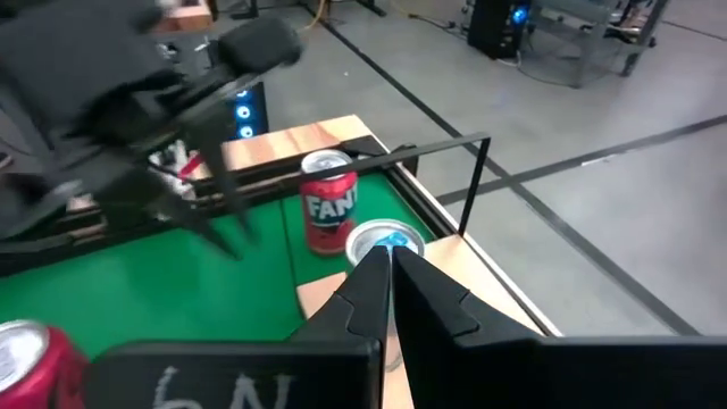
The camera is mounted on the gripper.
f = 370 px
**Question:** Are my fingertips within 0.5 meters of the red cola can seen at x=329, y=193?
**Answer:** Yes.

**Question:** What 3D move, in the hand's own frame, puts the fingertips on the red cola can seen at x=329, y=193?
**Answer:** 0.044 meters to the left, 0.073 meters down and 0.279 meters forward.

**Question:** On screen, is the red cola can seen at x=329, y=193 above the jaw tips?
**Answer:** Yes.

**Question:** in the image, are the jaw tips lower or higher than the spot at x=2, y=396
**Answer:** Higher.

